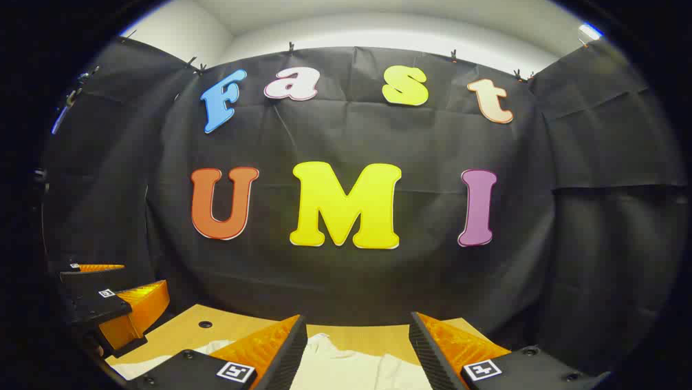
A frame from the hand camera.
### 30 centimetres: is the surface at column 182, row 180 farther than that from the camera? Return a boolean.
True

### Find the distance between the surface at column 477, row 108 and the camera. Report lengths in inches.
Somewhere near 30.6 inches.

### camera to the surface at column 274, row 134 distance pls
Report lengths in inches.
Estimated at 30.4 inches.

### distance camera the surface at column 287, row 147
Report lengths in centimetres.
Maybe 77.1 centimetres.

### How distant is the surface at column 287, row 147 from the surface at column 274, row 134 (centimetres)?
Approximately 8.5 centimetres.

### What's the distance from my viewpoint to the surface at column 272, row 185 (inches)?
Maybe 29.5 inches.

